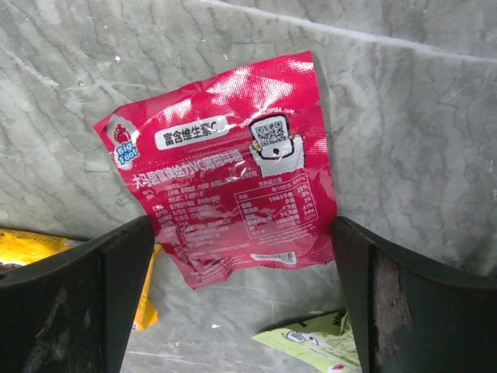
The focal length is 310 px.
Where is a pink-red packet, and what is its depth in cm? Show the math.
Location: (221, 155)
Endpoints: (132, 192), (327, 155)
Apparent size = sqrt((327 - 132)**2 + (192 - 155)**2) = 198 px
True size ~ 8.5 cm
Distance = focal length * true size / apparent size = 310 * 8.5 / 198 = 13.3 cm
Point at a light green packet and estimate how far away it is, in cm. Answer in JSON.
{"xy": [321, 342], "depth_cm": 18.2}
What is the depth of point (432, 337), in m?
0.066
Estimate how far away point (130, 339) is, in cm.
21.1
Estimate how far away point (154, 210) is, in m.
0.138
